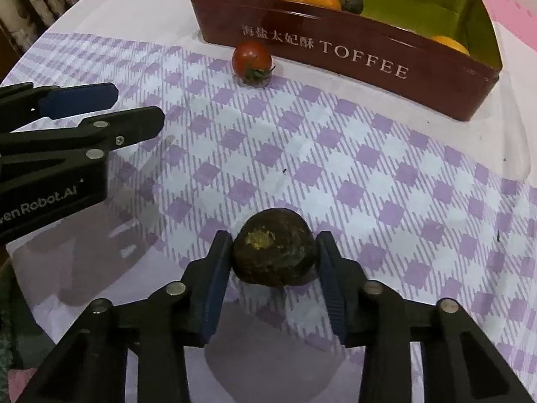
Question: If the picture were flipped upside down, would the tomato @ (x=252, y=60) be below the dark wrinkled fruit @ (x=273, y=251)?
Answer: yes

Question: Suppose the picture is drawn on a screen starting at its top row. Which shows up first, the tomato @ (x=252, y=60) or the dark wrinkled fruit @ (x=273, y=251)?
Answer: the tomato

